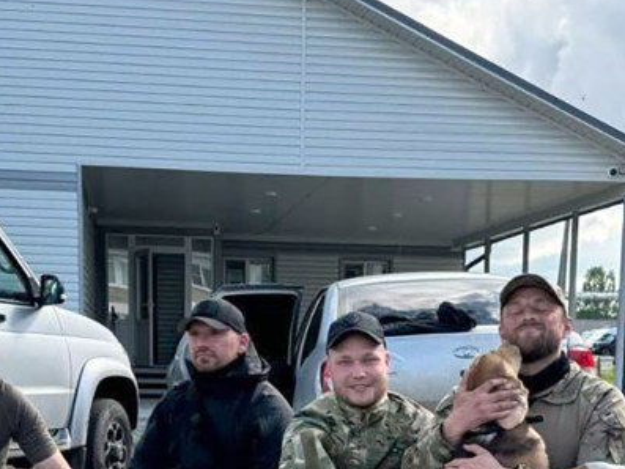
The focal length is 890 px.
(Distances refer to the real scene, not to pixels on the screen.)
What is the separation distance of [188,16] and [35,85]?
7.46 feet

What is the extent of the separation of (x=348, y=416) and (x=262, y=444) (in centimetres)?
48

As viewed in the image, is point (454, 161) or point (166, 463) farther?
point (454, 161)

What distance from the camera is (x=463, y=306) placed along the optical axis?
6.47m

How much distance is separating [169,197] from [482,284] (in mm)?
9309

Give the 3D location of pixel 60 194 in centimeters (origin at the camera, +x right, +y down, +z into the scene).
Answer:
(-339, -52, 1200)

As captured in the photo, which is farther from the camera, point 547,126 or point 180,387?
point 547,126

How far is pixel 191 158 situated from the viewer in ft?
40.6

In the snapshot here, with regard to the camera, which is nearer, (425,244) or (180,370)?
(180,370)

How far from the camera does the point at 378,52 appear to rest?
12736 millimetres

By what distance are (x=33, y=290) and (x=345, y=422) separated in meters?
3.80

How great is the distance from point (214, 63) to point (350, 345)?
32.2ft

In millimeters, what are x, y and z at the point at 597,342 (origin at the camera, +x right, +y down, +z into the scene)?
(12567, 4833, 39730)

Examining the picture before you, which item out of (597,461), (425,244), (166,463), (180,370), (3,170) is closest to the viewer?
(597,461)

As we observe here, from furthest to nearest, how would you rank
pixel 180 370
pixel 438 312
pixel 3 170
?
1. pixel 3 170
2. pixel 180 370
3. pixel 438 312

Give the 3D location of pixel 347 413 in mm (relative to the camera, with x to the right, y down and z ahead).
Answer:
(127, 658, 3231)

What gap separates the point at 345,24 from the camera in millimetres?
12730

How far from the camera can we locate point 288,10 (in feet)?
41.8

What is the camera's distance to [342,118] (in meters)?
12.6

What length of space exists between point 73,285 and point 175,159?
7.25 feet

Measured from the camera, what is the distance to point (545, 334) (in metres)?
3.14

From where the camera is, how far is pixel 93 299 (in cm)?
1612

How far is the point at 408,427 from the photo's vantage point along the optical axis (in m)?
3.25
